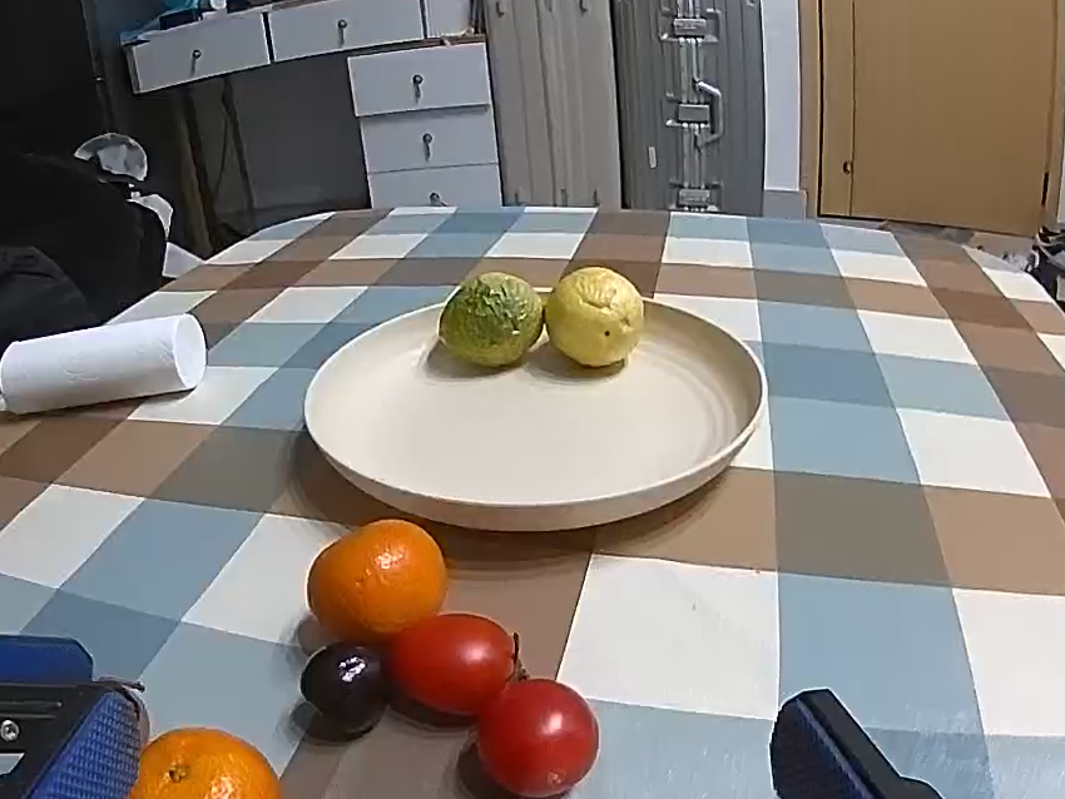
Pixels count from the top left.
Operator: Which of the red round fruit @ [534, 735] or the orange @ [374, 582] does not have the other one to its right, from the camera's view?
Robot: The red round fruit.
Operator: To move the red round fruit @ [534, 735] onto the spot of the orange @ [374, 582] by the shortest path, which way does it go in the image, left or right?
Robot: Left.
